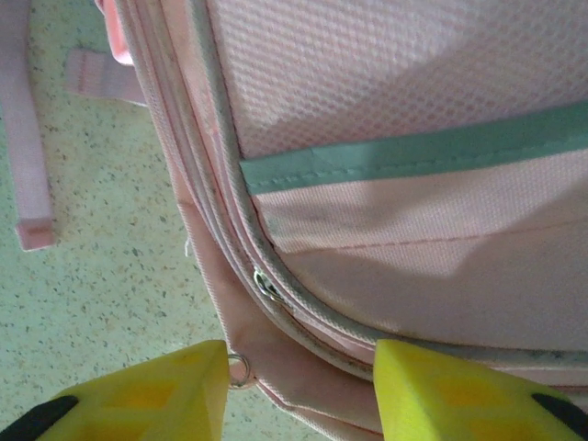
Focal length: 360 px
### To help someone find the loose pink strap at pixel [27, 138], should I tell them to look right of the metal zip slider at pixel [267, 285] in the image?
No.

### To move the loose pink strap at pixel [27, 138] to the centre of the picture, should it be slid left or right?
Right.

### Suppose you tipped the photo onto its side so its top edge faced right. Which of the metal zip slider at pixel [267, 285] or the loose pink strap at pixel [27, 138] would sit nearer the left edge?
The metal zip slider.

